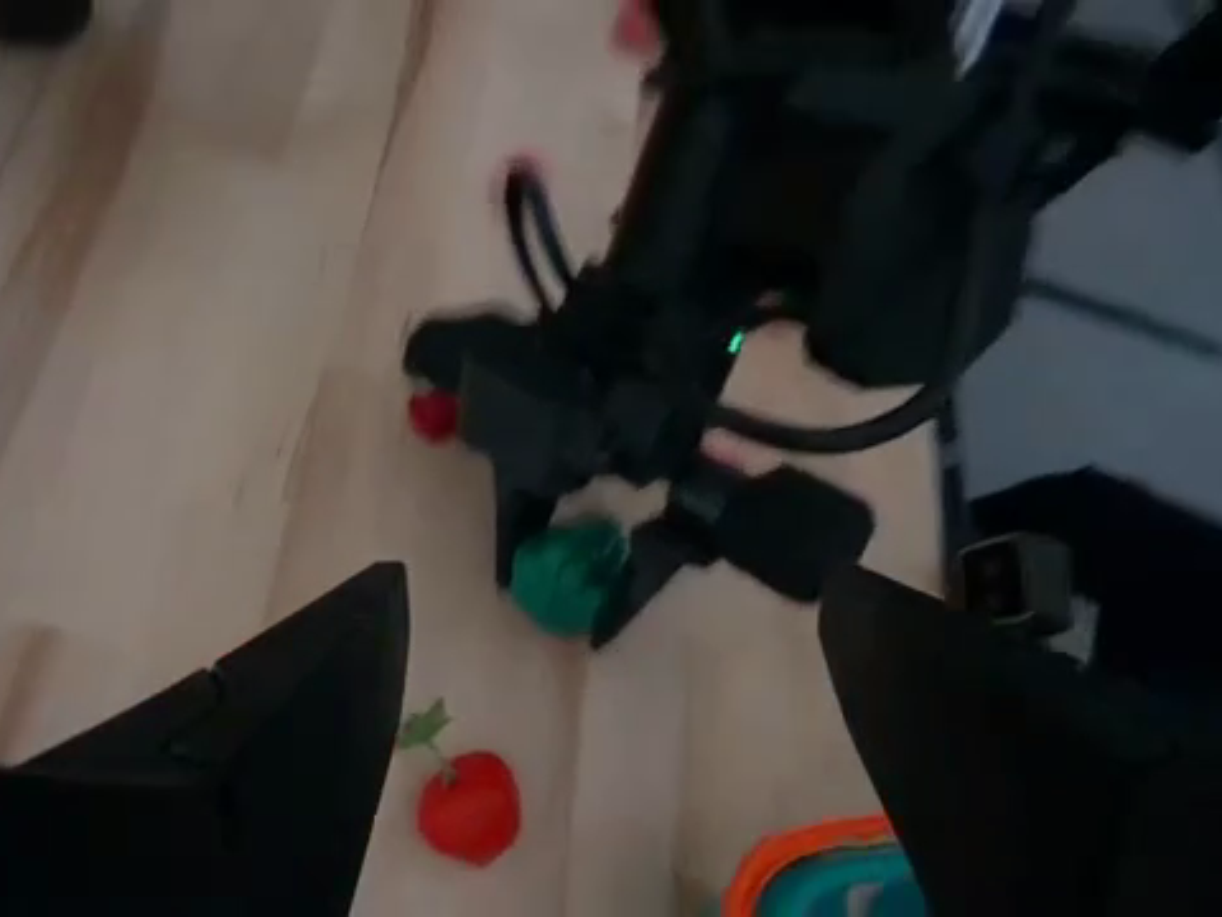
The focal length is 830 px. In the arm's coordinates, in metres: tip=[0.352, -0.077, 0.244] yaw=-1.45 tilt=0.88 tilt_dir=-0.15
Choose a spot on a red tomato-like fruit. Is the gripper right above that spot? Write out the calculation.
Red tomato-like fruit: pixel (467, 803)
Going straight down, the gripper lands at: (376, 800)
Offset right in the picture: about 0.029 m
Offset up in the picture: about -0.003 m
Picture right, in the arm's axes = (cos(yaw), sin(yaw)) = (cos(-1.45), sin(-1.45)) = (0.121, -0.993)
Picture up, in the arm's axes = (-sin(yaw), cos(yaw)) = (0.993, 0.121)
Move = offset right * picture right + offset up * picture up = 0.029 * (0.121, -0.993) + (-0.003) * (0.993, 0.121) = (0.001, -0.029) m
New position = tip + move = (0.352, -0.077) + (0.001, -0.029) = (0.353, -0.106) m
Distance to move = sqrt(0.001^2 + (-0.029)^2) = 0.029 m
Lined up (within 0.02 m)? 0.029 >= 0.02, so no
